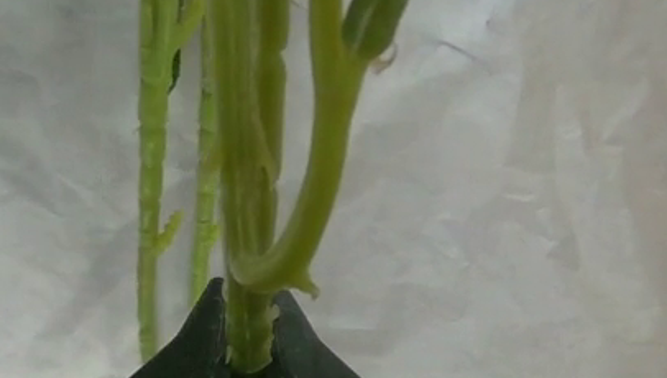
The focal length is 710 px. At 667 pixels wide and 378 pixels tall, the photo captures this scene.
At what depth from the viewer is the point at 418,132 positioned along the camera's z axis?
22.2 centimetres

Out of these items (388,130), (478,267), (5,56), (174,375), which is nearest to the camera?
(174,375)

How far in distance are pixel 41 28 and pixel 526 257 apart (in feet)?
0.55

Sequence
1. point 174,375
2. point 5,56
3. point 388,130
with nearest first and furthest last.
point 174,375 < point 5,56 < point 388,130

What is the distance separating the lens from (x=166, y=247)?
0.20 m

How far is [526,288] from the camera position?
248mm

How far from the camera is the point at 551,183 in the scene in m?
0.24

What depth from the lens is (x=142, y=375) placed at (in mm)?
90

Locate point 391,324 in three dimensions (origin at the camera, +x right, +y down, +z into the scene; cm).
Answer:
(1.8, 4.5, 23.9)

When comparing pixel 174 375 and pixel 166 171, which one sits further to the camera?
pixel 166 171

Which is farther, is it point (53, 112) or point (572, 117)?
point (572, 117)

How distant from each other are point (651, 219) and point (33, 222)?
0.654ft

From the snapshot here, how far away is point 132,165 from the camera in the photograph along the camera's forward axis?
7.90 inches

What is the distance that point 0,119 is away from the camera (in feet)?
0.61

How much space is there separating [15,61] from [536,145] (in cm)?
15.8

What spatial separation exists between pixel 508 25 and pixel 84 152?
130 mm

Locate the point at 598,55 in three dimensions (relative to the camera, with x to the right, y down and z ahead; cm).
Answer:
(8.1, -4.1, 23.0)

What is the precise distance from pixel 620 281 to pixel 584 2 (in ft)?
0.31

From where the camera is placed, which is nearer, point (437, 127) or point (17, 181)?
point (17, 181)

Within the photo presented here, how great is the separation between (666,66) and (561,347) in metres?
0.10

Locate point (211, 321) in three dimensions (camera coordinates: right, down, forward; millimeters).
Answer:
(-20, 22, 115)

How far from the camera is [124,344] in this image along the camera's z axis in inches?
8.49

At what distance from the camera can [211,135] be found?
0.20m
